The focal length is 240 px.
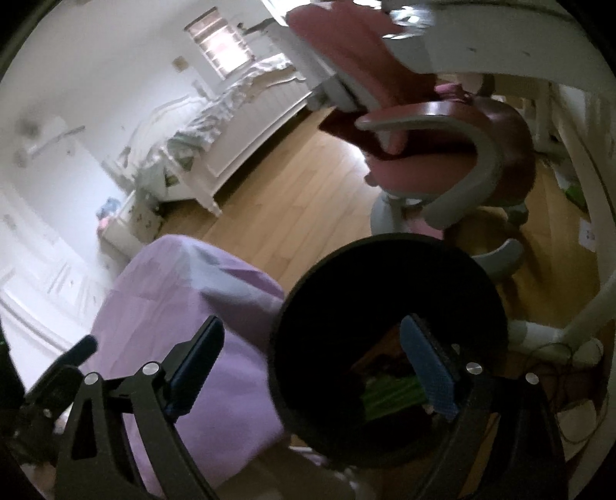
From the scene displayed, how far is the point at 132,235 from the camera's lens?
2.254 m

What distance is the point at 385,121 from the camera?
31.3 centimetres

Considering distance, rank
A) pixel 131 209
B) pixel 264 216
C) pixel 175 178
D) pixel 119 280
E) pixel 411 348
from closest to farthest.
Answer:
pixel 411 348 → pixel 119 280 → pixel 264 216 → pixel 175 178 → pixel 131 209

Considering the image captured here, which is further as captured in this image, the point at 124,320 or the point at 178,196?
the point at 178,196

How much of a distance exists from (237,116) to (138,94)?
2645mm

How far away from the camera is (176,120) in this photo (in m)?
2.988

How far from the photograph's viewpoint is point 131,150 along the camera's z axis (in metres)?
2.611

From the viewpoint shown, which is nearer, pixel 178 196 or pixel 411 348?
pixel 411 348

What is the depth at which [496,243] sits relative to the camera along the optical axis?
2.134ft

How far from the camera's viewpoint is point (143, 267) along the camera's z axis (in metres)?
0.416

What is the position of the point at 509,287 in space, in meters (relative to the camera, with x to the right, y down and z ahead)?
(0.650, 0.094, 0.569)

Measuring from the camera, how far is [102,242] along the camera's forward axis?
2121 millimetres

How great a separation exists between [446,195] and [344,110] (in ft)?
1.010

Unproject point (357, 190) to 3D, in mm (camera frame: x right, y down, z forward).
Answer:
(256, -357, 1208)

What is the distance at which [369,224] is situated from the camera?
3.379 ft

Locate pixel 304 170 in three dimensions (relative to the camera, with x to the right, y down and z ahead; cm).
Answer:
(-2.4, -60.6, 158.3)

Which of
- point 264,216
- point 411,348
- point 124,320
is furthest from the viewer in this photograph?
point 264,216

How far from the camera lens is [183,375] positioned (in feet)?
0.229

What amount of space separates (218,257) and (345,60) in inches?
16.57

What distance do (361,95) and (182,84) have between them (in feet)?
14.152

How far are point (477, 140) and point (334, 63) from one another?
0.277 meters

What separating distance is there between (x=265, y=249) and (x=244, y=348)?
3.225ft

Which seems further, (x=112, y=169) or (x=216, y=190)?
(x=112, y=169)
